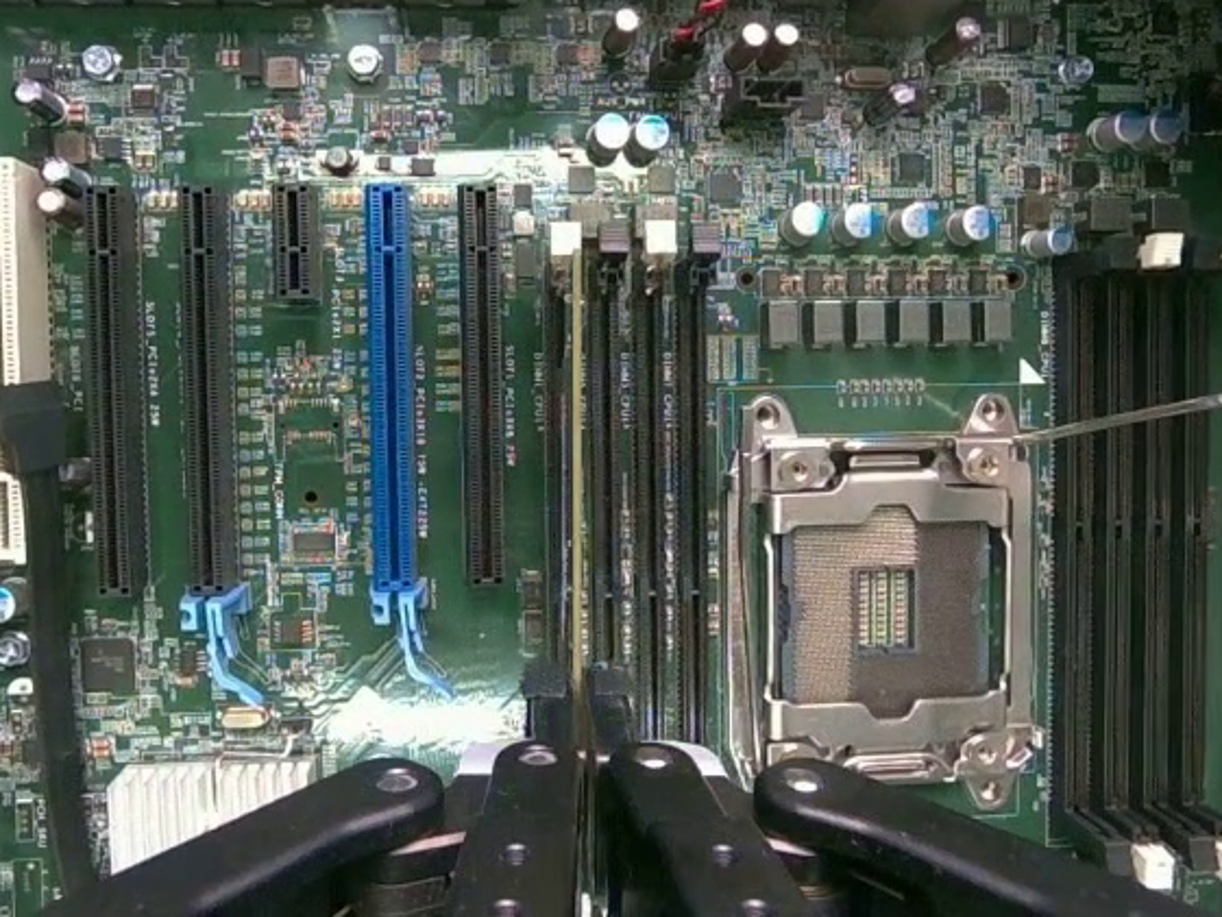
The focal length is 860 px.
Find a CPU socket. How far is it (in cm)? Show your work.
Location: (881, 589)
Edge pixels: (726, 604), (1031, 601)
Size in pixels = √((1031 − 726)² + (604 − 601)²) = 305 px
Physical size ≈ 7.6 cm
Distance from the camera = focal length × physical size / size in pixels = 860 × 7.6 / 305 = 21.4 cm
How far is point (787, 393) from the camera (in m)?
0.204
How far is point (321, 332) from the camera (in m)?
0.197
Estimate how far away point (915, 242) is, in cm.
20.5
